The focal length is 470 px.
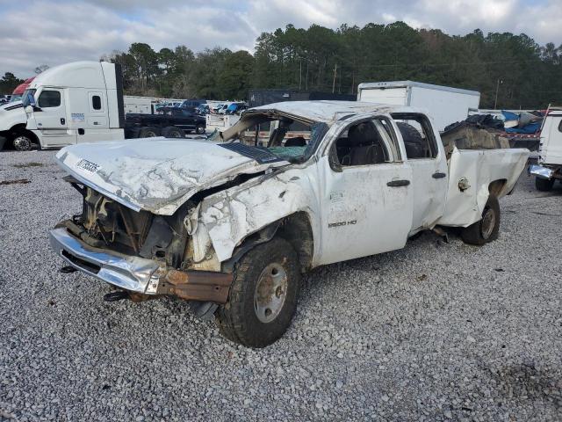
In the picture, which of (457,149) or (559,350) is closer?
(559,350)

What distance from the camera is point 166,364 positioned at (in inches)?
134

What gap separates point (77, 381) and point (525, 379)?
315 centimetres

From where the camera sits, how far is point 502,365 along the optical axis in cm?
357

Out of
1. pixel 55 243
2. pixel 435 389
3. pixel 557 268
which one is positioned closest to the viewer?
pixel 435 389

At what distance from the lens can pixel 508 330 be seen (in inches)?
163

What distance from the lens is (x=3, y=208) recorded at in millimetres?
7887

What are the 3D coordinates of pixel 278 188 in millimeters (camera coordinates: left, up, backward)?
(17, 170, -3559)

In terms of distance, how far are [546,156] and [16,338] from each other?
40.3ft

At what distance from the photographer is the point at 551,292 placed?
199 inches

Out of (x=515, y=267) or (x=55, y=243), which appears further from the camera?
(x=515, y=267)

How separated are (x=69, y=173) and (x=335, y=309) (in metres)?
2.64

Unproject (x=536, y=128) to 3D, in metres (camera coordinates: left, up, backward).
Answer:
(-11.87, 3.82, -21.80)

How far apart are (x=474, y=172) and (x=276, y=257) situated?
357 cm

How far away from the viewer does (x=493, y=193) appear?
269 inches

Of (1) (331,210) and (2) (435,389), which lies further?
(1) (331,210)

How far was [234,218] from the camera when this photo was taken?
330 centimetres

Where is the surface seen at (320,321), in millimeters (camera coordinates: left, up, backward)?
(-347, -980, -4164)

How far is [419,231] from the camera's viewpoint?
556 centimetres

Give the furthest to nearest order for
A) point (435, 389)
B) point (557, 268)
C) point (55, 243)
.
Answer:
1. point (557, 268)
2. point (55, 243)
3. point (435, 389)

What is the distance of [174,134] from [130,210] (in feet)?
56.1

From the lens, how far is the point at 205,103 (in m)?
46.9

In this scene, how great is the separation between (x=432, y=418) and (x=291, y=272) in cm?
144
